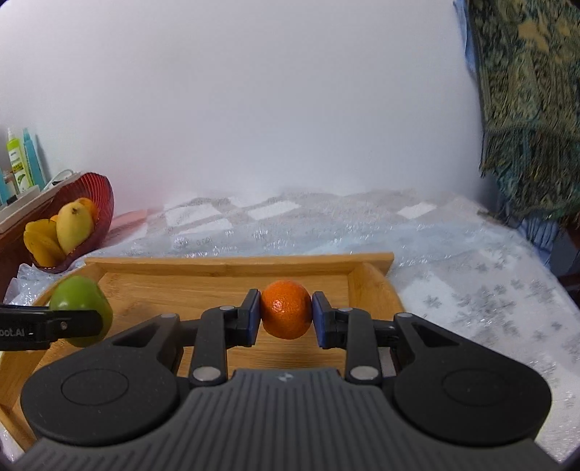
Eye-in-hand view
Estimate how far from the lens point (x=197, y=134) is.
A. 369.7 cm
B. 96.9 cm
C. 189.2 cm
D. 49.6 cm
D.
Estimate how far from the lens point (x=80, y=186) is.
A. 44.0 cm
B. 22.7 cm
A.
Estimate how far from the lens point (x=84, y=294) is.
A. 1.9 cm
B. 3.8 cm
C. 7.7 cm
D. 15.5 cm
D.
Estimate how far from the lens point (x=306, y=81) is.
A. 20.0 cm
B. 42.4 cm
B.
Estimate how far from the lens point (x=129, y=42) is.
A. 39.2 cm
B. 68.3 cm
A.
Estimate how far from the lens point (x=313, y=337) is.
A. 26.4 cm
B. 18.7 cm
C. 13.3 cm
B.
